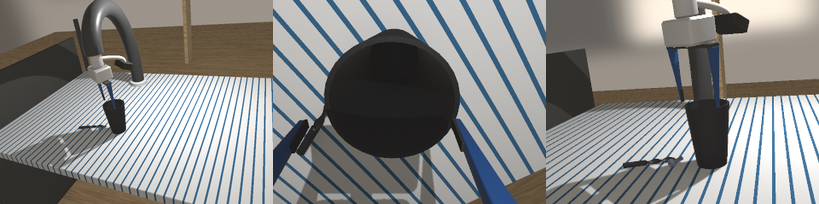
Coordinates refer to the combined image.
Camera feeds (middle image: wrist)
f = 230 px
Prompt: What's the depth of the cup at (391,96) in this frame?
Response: 8.5 inches

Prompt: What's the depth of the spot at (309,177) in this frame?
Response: 12.0 inches

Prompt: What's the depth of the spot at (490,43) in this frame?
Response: 9.3 inches

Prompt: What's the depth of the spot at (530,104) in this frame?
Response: 10.7 inches

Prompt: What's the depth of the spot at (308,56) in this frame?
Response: 9.2 inches

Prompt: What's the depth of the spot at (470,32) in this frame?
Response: 9.1 inches

